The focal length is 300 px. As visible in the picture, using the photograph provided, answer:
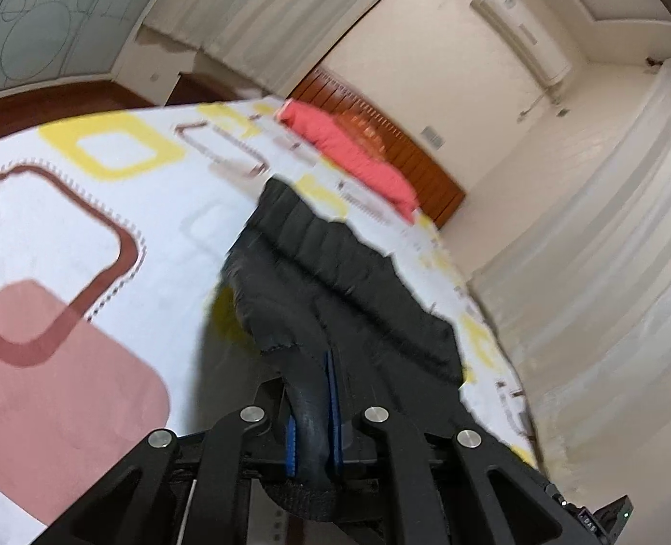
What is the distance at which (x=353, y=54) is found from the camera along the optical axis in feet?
5.120

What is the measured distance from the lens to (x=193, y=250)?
0.336 metres

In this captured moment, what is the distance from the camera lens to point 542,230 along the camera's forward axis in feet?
3.710

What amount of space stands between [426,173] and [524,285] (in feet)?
3.632

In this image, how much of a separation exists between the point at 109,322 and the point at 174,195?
0.240 meters

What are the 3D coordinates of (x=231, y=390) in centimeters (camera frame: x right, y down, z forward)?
(-9.5, 10.9, 24.7)

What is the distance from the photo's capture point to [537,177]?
1405mm

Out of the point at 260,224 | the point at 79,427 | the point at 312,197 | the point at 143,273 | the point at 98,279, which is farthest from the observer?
the point at 312,197

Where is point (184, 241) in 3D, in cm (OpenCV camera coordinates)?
(-18.6, -4.1, 33.5)

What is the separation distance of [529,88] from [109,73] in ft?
10.435

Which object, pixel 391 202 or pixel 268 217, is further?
pixel 391 202

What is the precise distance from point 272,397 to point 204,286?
258 mm

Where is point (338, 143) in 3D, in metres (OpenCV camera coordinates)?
(0.023, -0.651, 1.400)

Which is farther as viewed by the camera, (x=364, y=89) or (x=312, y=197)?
(x=364, y=89)

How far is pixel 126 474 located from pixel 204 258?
0.324 meters

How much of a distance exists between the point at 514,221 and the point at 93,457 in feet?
5.846

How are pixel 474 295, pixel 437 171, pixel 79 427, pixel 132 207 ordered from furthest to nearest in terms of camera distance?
pixel 437 171, pixel 474 295, pixel 132 207, pixel 79 427

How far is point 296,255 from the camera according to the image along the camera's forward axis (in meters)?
0.417

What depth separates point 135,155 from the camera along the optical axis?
36.9cm

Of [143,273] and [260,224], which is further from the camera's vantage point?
[260,224]

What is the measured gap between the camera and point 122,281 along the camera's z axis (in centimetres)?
23.6

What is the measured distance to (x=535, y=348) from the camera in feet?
2.969

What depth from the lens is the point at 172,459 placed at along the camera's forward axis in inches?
2.12
